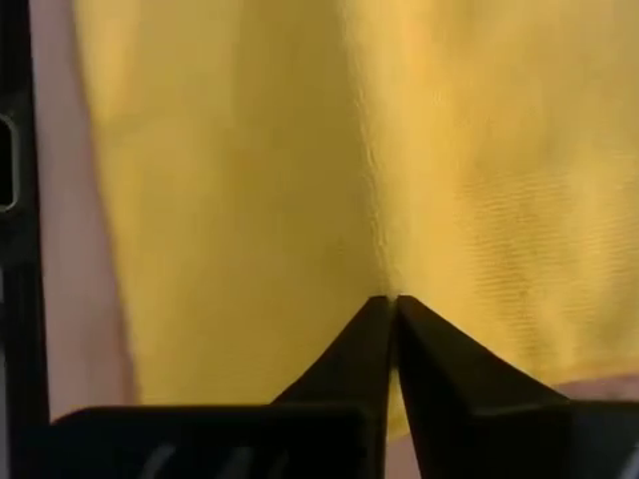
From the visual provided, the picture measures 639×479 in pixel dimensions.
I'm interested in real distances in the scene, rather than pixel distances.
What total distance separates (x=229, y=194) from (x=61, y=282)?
0.09 meters

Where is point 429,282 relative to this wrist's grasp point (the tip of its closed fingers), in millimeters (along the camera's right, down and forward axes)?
(17, -5, 31)

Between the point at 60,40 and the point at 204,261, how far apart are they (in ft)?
0.43

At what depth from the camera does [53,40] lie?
0.687 ft

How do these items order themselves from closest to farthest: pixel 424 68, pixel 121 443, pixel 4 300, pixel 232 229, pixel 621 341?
pixel 121 443, pixel 621 341, pixel 424 68, pixel 232 229, pixel 4 300

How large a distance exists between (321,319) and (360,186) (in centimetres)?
4.9

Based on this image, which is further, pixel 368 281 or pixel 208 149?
pixel 208 149

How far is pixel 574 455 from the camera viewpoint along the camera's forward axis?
0.112 ft

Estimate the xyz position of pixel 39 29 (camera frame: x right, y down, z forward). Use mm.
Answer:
(-131, -98, 213)

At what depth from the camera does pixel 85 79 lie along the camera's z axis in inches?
7.81

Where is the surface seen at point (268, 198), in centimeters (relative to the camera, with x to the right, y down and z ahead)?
(-1.9, -1.5, 16.6)

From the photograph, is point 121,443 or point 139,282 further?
point 139,282

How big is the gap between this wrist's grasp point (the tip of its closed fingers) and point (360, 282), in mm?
44

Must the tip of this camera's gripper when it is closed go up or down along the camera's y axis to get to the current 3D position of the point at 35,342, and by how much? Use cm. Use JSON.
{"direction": "down", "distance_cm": 2.5}

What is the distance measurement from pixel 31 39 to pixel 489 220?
22.3 centimetres

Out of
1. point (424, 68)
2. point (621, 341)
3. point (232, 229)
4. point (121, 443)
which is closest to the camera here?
point (121, 443)

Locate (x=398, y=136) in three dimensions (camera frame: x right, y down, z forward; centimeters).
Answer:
(2.7, -3.5, 14.6)

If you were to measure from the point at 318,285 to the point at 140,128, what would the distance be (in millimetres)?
102

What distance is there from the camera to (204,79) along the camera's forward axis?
17.9 cm

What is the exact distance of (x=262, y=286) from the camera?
0.16 meters

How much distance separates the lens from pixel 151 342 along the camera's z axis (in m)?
0.17

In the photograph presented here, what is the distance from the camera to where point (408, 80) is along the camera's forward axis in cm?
14.8

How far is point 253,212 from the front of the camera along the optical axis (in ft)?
0.55

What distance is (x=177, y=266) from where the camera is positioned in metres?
0.17

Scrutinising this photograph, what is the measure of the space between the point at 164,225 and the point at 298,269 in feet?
0.20

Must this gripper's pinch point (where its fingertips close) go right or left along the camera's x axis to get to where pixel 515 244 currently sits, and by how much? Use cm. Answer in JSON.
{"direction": "right", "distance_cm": 4.5}

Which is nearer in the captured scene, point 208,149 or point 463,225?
point 463,225
